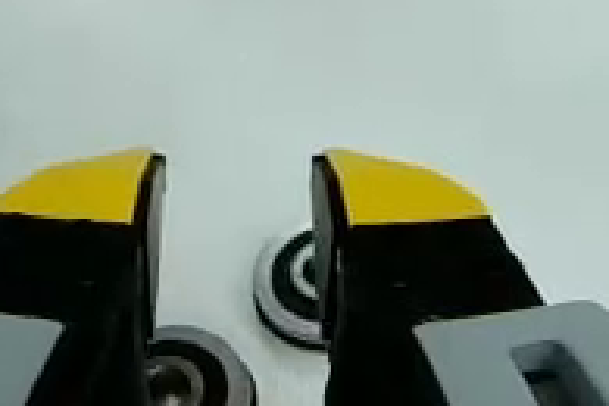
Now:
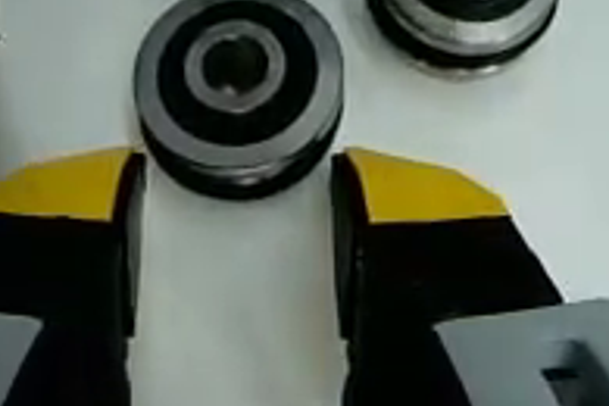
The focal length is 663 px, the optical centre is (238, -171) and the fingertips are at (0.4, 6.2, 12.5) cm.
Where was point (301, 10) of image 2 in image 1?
[207, 340]
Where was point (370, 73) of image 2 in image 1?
[273, 365]
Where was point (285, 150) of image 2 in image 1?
out of view
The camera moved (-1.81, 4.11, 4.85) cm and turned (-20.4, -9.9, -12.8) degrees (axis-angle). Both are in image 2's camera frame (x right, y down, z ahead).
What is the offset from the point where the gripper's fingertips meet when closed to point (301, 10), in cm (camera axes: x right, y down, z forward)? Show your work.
Same point in image 1: (207, 340)
Lens distortion: too large to triangulate
Estimated depth ≈ 13.1 cm
Right of the camera = (x - centre x) * depth / focal length = (301 - 238) * 13.1 / 663 = 1.2 cm
Down from the camera = (y - centre y) * depth / focal length = (10 - (-171)) * 13.1 / 663 = 3.6 cm
From the fingertips = (right, down, depth) - fingertips = (1.2, 3.6, 13.1) - (0.4, 6.2, 12.5) = (0.8, -2.6, 0.6) cm
Is that point where the fingertips would close? no
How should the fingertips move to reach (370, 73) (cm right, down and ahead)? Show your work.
Same point in image 1: (273, 365)
Lens distortion: too large to triangulate
Estimated depth ≈ 13.7 cm
Right of the camera ≈ 2.9 cm
Down from the camera ≈ 5.4 cm
From the fingertips = (right, down, depth) - fingertips = (2.9, 5.4, 13.7) - (0.4, 6.2, 12.5) = (2.5, -0.8, 1.2) cm
Is that point where the fingertips would close? maybe
